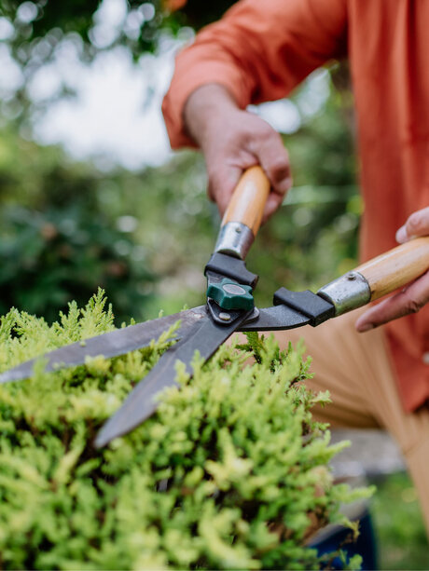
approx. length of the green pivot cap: 4.7 cm
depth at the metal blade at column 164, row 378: 56.8 cm
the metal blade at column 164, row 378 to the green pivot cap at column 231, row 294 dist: 14.3 cm
